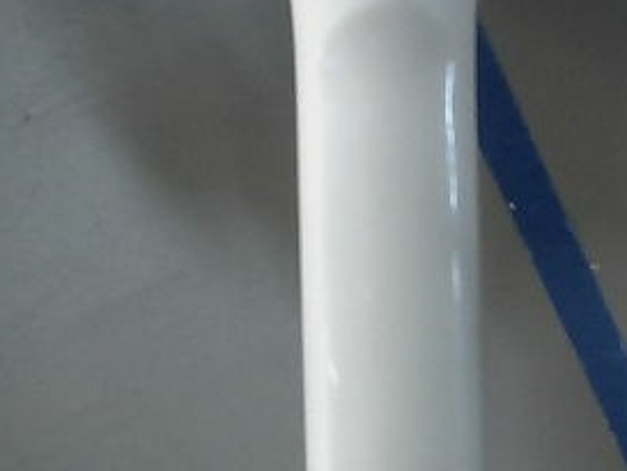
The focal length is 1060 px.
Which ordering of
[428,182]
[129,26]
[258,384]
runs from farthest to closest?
[258,384] > [129,26] > [428,182]

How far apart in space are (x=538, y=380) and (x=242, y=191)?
2.84 inches

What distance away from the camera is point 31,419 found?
0.219 metres

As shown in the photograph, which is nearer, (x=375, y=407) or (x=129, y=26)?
(x=375, y=407)

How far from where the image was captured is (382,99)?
0.408 feet

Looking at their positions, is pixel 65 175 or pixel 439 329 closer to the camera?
pixel 439 329

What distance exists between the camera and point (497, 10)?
195 mm

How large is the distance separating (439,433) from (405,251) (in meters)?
0.022

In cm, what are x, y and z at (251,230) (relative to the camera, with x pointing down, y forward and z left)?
(-0.1, 20.8, 1.2)

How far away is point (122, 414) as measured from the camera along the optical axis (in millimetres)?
220

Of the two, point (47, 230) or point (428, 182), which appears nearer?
point (428, 182)

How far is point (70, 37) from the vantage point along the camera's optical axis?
0.639 feet

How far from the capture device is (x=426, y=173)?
12.6 centimetres

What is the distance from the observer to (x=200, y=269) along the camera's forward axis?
8.28 inches

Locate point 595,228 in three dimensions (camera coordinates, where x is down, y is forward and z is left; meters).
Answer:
(-0.001, 0.208, -0.055)

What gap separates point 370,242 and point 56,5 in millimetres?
96

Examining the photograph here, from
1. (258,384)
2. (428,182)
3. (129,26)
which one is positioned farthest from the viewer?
(258,384)

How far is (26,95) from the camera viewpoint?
0.650 ft

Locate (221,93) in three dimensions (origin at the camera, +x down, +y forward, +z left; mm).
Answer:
(-27, 199, 17)

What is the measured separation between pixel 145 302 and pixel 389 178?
0.099 metres

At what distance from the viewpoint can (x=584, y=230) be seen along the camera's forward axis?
0.684 feet
